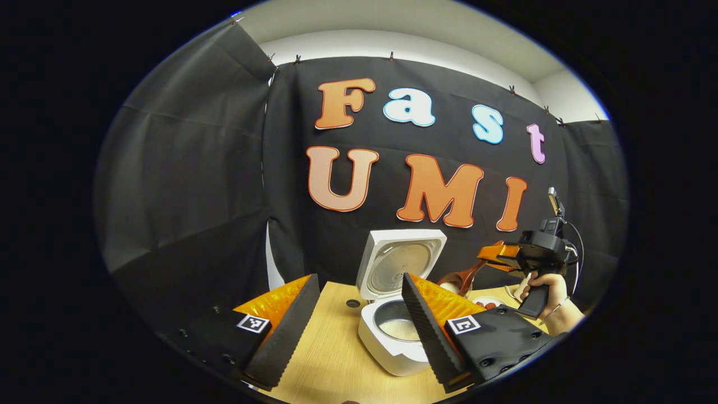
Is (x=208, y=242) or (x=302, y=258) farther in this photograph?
(x=302, y=258)

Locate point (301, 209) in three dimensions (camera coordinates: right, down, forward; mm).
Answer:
(-289, 25, 874)

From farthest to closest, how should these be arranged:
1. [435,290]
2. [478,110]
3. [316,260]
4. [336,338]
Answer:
[316,260] > [478,110] > [336,338] > [435,290]

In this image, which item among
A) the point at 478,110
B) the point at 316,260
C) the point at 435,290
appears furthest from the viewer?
the point at 316,260

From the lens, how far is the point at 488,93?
56.2cm

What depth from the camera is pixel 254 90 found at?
60.4 cm

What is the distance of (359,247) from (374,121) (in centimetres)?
64.5

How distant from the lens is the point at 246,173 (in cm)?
67.2

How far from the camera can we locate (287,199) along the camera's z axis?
0.861 metres

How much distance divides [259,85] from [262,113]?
0.191 meters

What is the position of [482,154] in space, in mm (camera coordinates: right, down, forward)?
(552, -253, 633)

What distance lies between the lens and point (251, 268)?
0.714 metres

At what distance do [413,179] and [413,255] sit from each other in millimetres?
385

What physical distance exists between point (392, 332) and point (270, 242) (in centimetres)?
78.6

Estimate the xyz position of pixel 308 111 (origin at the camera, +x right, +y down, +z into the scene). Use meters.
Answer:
(-0.241, -0.511, 0.736)

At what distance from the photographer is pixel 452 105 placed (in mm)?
623

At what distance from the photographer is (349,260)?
32.94 inches

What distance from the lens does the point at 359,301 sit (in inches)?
25.96

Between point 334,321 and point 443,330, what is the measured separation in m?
0.617

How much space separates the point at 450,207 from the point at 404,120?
465 mm

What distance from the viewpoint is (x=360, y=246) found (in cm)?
80.9

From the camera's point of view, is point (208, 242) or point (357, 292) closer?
point (208, 242)

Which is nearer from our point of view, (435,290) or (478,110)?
(435,290)
